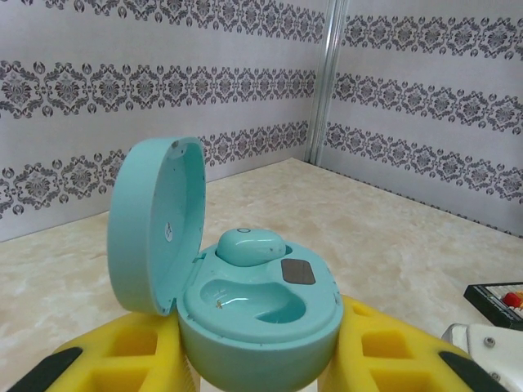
**Is the seated earbud positioned nearer to the camera than the lid, or farther away from it? Answer with closer or farther.**
Farther.

**Which way must the lid move to be centred horizontally in the photo, right or left?**
Right.

**quick one: does the teal charging case located at <255, 298> move right or left to get to the lid?**
Left.

**I'm trying to figure out the layout here. Is the lid on the left or the right of the seated earbud in the photo?**
Left.

